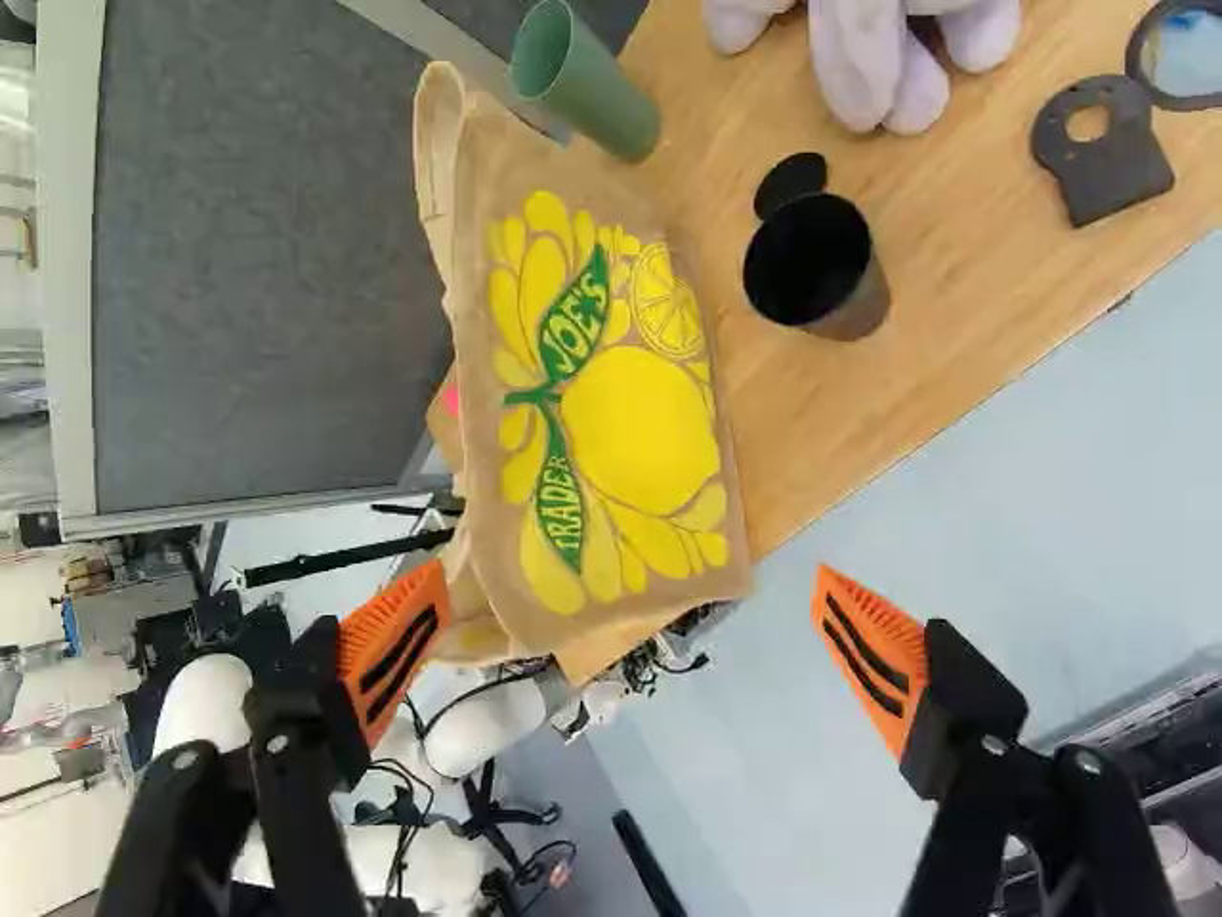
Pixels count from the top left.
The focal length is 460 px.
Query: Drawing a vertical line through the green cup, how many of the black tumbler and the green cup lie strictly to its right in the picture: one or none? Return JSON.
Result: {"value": "one"}
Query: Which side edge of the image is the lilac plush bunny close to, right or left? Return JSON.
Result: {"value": "right"}
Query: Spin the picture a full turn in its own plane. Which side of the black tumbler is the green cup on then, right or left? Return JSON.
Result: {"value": "left"}
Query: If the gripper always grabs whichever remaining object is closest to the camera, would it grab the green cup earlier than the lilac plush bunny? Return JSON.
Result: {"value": "no"}
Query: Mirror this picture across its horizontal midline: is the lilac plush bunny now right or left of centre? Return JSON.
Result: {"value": "right"}
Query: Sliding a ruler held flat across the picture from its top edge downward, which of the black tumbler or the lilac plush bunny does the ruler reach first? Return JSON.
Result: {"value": "the lilac plush bunny"}
